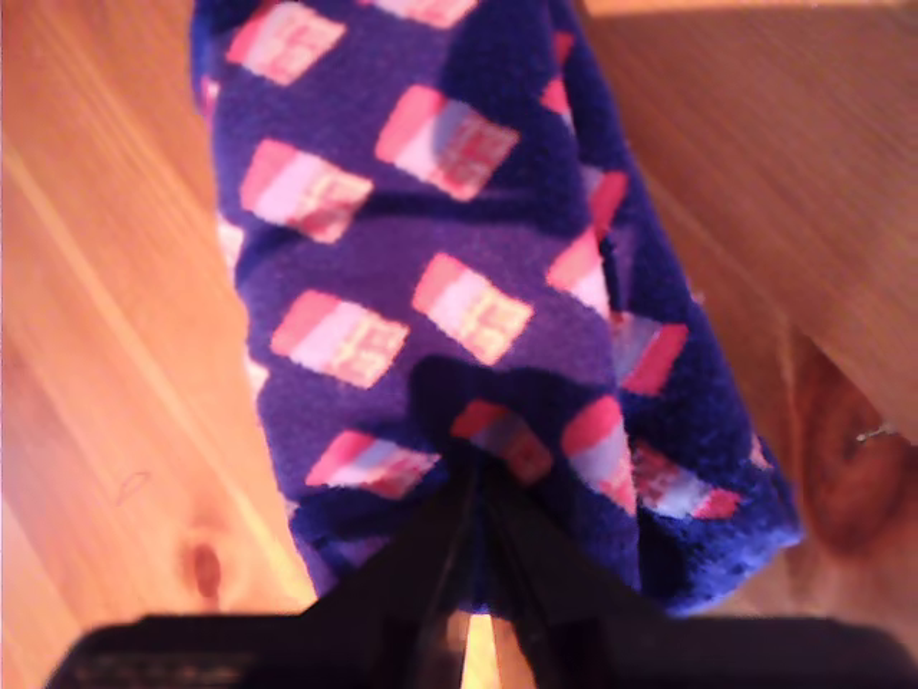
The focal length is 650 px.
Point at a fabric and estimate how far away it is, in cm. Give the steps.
Position in the image: (456, 276)
Endpoints: (250, 357), (669, 246)
Size in pixels = √((669 - 250)² + (357 - 246)²) = 433 px
Real size ≈ 8.2 cm
Depth = focal length · real size / size in pixels = 650 · 8.2 / 433 = 12.3 cm
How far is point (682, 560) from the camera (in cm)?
11.8
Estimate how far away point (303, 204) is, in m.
0.121
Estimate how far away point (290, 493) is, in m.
0.131
